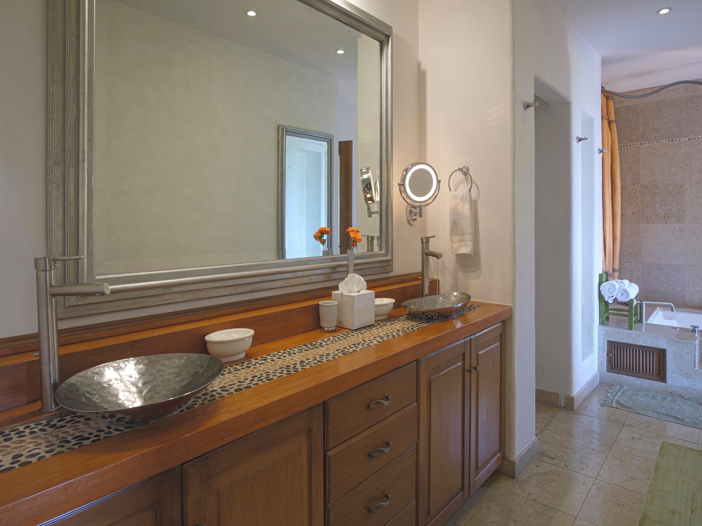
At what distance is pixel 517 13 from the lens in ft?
6.98

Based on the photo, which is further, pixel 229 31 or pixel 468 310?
pixel 468 310

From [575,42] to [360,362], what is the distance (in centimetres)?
294

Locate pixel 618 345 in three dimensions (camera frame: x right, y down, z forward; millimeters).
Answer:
(2172, 670, 3430)

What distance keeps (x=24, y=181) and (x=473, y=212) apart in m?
1.90

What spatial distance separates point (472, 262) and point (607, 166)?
2618mm

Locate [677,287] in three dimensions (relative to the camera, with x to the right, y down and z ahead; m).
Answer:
(3.29, 0.25, 4.26)

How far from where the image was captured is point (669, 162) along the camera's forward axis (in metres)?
4.25

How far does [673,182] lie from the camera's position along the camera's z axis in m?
4.23

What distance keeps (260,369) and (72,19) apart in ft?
3.64

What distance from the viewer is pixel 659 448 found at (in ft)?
8.03

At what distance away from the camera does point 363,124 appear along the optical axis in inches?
82.7

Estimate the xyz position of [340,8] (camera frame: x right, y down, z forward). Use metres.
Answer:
(-0.05, -1.16, 1.92)

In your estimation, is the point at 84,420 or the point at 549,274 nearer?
the point at 84,420

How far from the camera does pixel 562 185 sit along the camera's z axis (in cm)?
296

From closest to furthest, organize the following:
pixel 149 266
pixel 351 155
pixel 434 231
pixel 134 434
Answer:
pixel 134 434
pixel 149 266
pixel 351 155
pixel 434 231

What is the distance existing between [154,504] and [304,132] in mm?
1427

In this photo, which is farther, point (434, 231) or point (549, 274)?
point (549, 274)

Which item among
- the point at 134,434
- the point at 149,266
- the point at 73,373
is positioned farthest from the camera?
the point at 149,266

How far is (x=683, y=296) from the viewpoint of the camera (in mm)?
4233

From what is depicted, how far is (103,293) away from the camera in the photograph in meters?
0.98

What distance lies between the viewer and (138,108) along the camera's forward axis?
1312 mm

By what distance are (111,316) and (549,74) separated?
2.66 m
